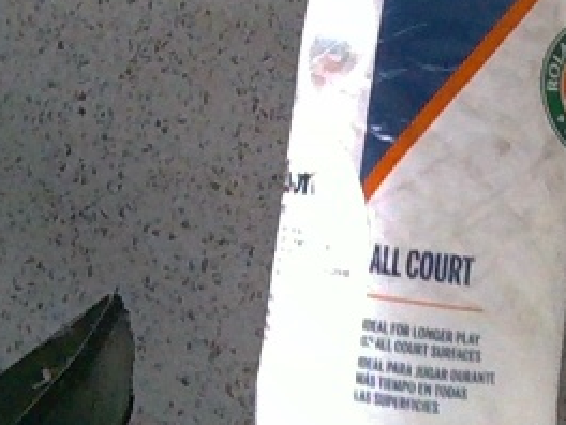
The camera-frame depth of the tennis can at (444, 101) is 0.181 m.
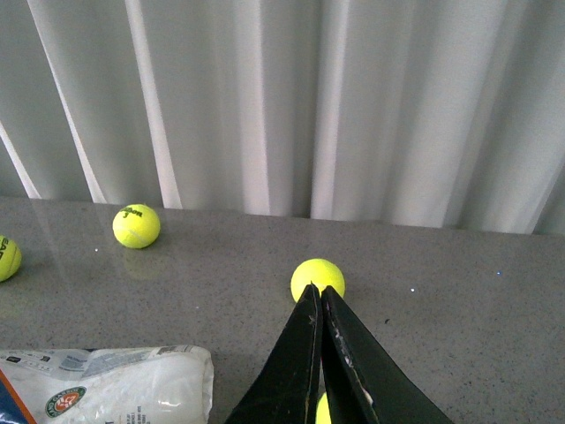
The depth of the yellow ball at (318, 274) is 0.418 m.
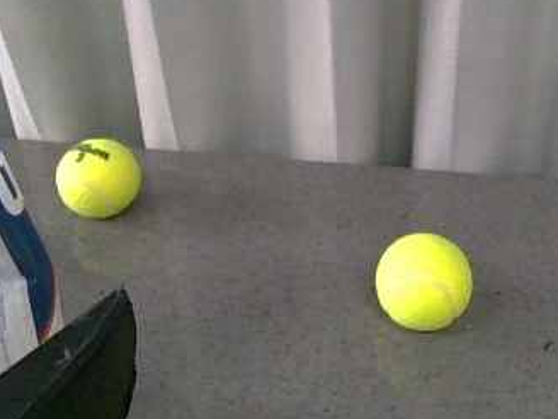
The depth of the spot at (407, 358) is 0.459 m.
